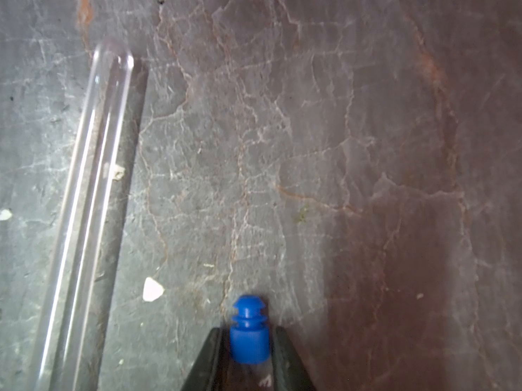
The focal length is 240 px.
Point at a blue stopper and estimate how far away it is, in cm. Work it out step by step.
Location: (248, 332)
Endpoints: (229, 331), (267, 328)
Apparent size = √((267 − 229)² + (331 − 328)²) = 38 px
Real size ≈ 1.4 cm
Depth = focal length × real size / apparent size = 240 × 1.4 / 38 = 8.8 cm
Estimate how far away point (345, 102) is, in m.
0.12
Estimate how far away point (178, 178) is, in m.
0.10
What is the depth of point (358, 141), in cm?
11.5
